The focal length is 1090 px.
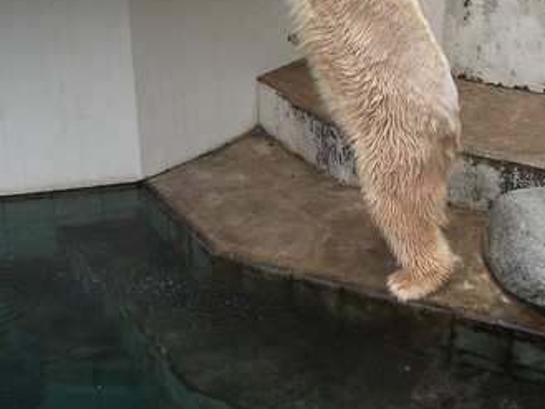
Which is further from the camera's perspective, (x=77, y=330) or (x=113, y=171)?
(x=113, y=171)

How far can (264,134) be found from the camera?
553 centimetres

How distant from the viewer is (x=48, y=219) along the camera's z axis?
16.4ft

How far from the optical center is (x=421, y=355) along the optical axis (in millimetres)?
3921

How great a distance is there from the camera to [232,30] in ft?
17.3

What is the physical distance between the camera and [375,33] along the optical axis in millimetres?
3819

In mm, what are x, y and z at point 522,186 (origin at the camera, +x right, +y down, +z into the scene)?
(1041, -75, 4480)

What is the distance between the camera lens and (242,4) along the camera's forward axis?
17.3ft

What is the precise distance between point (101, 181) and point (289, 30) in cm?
123

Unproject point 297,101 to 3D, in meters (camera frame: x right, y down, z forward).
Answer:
(0.12, -0.48, 5.09)

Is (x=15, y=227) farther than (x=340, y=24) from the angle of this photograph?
Yes

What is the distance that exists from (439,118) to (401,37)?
0.33m

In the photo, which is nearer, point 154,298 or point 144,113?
point 154,298

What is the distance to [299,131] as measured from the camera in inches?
204

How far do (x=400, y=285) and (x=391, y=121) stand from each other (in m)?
0.64

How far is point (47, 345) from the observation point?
4097 millimetres

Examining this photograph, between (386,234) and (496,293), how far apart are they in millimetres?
475

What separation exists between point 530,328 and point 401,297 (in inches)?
19.3

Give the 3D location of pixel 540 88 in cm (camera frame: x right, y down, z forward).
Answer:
(131, -56, 519)

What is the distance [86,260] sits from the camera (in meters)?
4.63

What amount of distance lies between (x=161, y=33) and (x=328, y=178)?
1025mm
